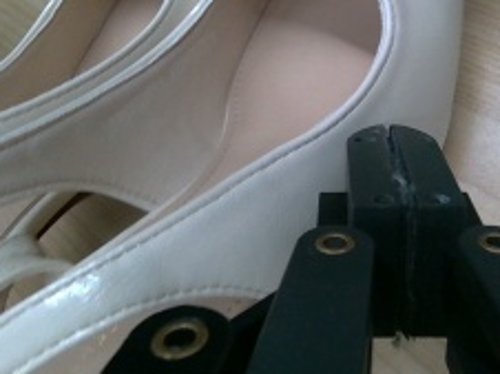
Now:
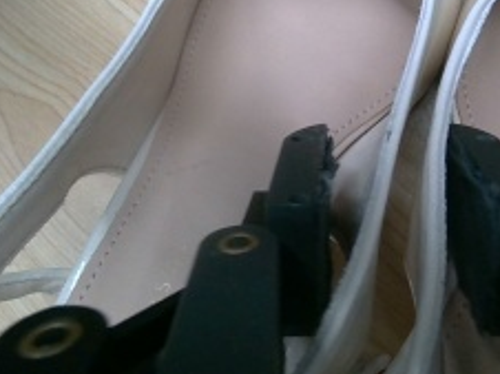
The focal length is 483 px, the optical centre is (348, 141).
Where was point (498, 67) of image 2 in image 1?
[291, 83]
